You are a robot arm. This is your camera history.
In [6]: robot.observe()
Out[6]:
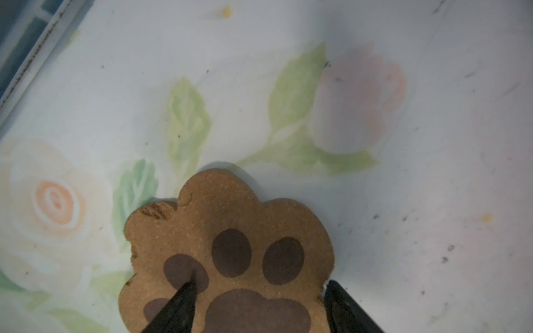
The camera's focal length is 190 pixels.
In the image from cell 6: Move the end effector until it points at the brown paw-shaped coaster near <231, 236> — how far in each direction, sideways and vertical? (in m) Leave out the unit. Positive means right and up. (-0.014, 0.021)
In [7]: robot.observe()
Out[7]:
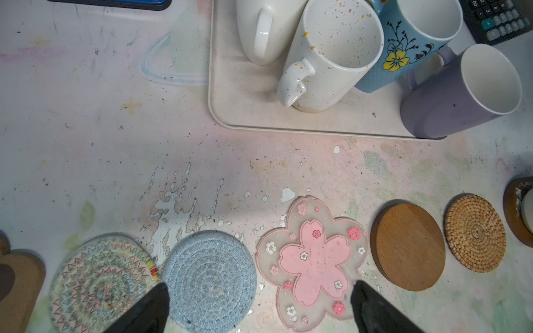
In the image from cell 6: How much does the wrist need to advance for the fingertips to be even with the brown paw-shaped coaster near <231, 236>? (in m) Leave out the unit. 0.012
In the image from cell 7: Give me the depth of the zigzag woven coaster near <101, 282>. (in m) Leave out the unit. 0.204
